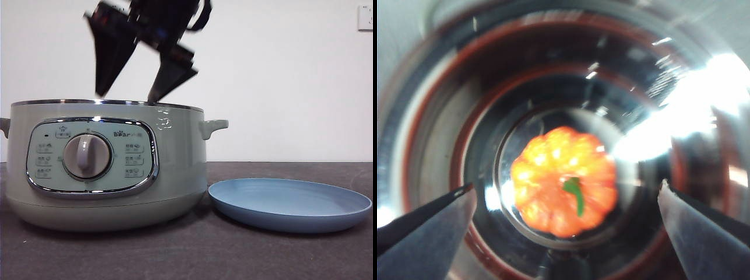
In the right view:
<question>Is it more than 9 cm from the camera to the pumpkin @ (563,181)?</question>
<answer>yes</answer>
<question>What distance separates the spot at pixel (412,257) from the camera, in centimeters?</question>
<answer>about 8 cm</answer>
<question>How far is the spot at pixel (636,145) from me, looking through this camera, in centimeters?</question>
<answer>about 25 cm</answer>
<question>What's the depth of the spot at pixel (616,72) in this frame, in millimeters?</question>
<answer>about 220 mm</answer>
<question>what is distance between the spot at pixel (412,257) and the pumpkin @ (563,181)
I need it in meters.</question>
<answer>about 0.12 m</answer>
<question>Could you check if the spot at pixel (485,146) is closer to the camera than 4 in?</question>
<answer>no</answer>
